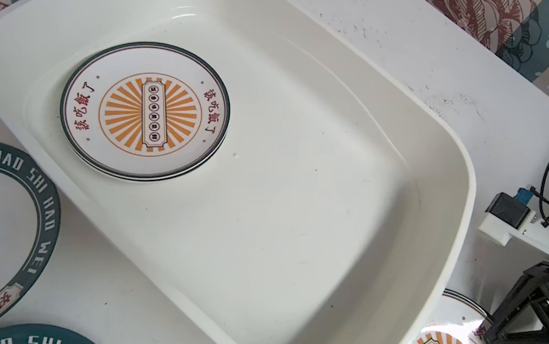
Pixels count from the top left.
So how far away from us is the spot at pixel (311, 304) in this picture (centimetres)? about 37.0 centimeters
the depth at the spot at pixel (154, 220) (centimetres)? about 37.7 centimeters
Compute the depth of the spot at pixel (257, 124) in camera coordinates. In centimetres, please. about 46.1 centimeters
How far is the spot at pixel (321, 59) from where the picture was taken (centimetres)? about 46.6 centimeters
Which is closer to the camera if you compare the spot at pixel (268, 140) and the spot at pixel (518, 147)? the spot at pixel (268, 140)
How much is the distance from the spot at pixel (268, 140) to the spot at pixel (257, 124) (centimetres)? about 2.5 centimeters
